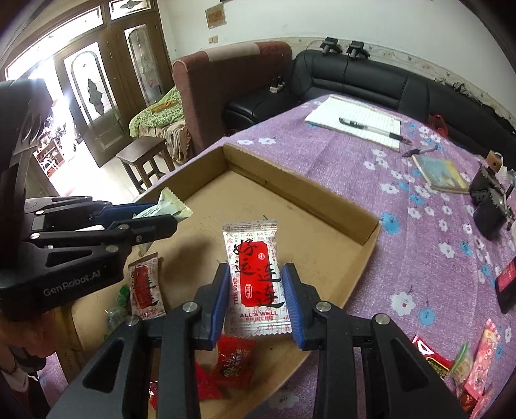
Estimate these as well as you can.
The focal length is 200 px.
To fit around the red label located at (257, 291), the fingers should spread 0.8 in.
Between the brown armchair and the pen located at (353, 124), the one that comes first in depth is the pen.
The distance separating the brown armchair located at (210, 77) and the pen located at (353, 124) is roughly 39.8 in.
